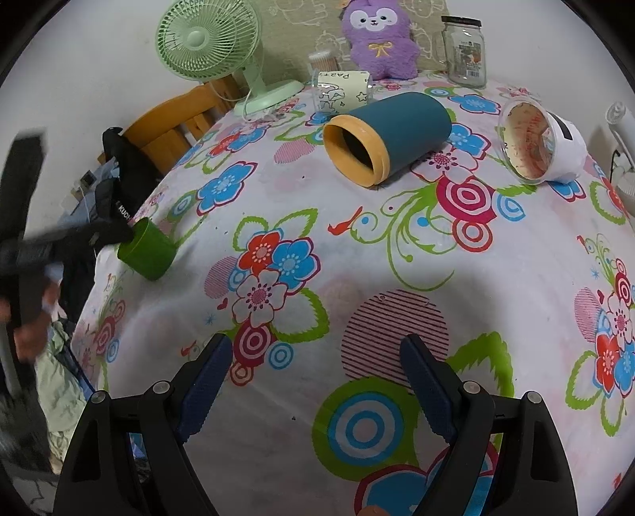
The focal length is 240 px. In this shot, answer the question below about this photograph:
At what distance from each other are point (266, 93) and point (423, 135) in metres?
0.426

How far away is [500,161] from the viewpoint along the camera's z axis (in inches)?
6.35

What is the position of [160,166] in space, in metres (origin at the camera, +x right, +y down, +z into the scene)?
(-0.652, -0.441, 0.805)

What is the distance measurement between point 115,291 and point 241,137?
0.985ft

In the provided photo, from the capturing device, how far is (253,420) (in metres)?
0.116

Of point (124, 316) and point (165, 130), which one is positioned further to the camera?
point (165, 130)

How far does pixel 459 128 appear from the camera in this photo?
202 millimetres

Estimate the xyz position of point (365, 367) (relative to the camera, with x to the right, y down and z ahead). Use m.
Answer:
(0.026, 0.049, 0.117)

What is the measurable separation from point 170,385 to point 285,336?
0.079 m

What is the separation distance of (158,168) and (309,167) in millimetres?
951

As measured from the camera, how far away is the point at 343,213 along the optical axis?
17.9 centimetres

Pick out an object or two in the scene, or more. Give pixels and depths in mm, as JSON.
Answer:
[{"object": "tumbler", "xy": [387, 137], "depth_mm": 146}, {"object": "cup", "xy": [148, 249], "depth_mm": 188}]

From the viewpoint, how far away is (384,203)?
6.79 inches

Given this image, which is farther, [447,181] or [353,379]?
[447,181]

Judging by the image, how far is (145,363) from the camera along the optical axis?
16.0 centimetres

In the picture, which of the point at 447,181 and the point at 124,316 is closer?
the point at 447,181

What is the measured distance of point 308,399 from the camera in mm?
116

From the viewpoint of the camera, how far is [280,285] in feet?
0.528
